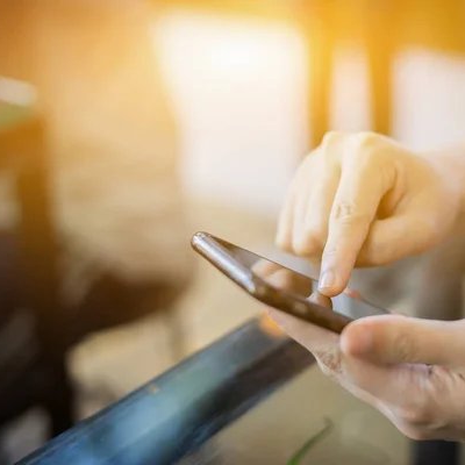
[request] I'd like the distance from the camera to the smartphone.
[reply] about 576 mm
